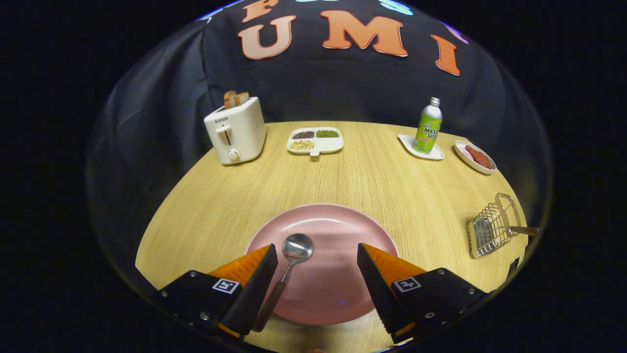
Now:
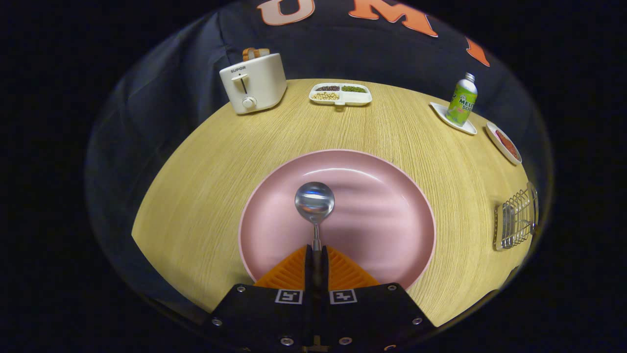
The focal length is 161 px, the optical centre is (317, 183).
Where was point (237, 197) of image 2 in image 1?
[235, 245]
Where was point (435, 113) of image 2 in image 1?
[402, 146]
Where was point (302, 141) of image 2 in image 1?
[284, 193]
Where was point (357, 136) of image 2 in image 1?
[331, 185]
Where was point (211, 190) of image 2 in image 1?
[210, 239]
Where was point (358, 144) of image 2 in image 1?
[332, 193]
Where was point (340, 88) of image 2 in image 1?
[314, 134]
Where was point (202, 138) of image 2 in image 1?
[192, 186]
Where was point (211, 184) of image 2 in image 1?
[210, 233]
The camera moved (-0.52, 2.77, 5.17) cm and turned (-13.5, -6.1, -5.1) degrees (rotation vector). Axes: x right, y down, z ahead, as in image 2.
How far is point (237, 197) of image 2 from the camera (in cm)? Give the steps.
Same point in image 1: (235, 245)
Lens distortion: too large to triangulate
Depth by eye ≈ 21.2 cm
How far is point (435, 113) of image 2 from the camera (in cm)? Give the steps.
Same point in image 1: (402, 146)
Lens distortion: too large to triangulate
Depth by eye ≈ 33.0 cm
